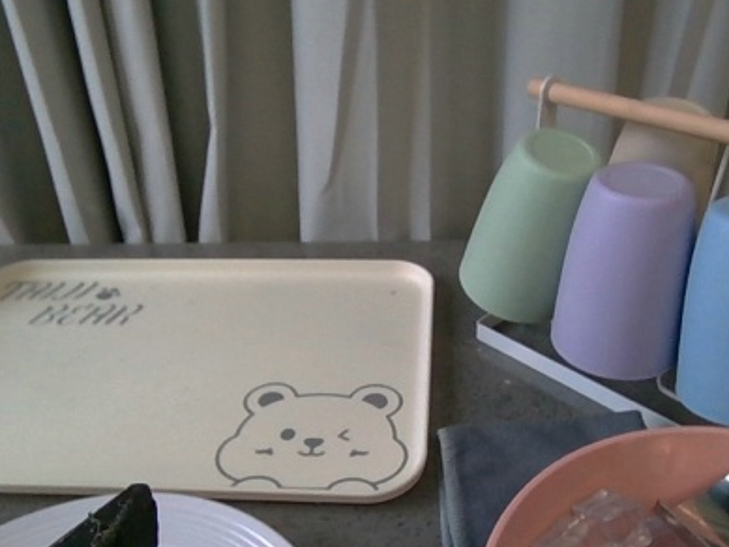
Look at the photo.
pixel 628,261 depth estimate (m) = 0.379
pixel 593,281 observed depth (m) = 0.397
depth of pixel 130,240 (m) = 0.720
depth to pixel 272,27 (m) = 0.626
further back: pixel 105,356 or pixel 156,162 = pixel 156,162
